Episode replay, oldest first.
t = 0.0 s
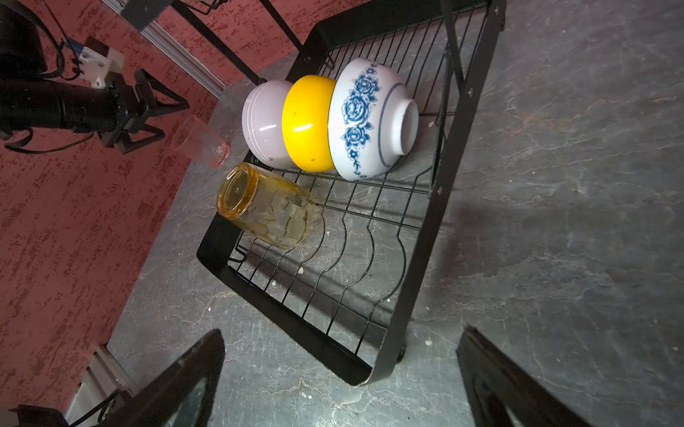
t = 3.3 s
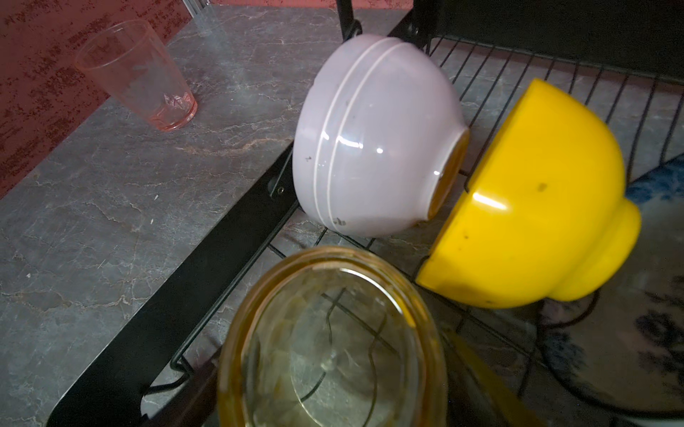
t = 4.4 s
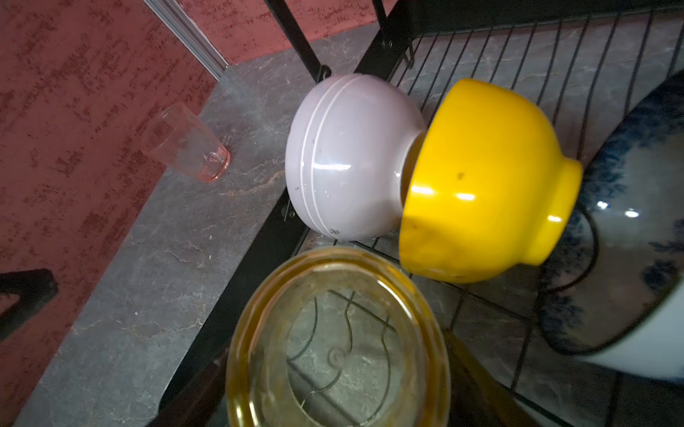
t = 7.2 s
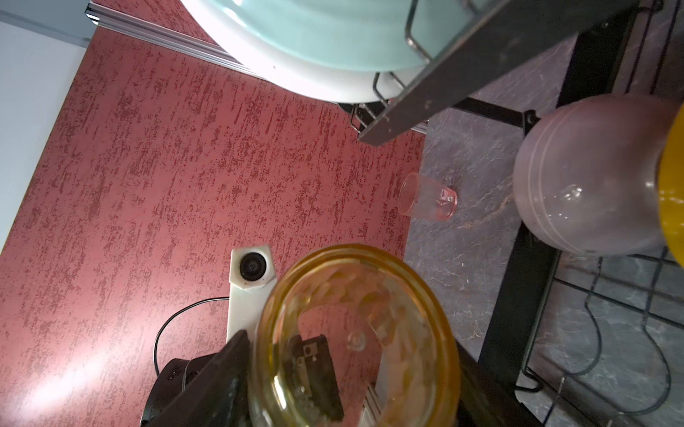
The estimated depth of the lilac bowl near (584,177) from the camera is 15.1 cm.
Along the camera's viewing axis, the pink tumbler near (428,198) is 44.7 cm out.
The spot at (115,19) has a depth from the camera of 62.3 cm.
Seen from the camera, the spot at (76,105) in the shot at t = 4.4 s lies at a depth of 41.1 cm.
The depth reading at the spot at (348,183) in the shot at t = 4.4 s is 13.5 cm.
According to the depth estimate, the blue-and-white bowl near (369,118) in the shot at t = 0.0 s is 20.8 cm from the camera.
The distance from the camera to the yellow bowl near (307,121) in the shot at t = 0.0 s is 25.7 cm.
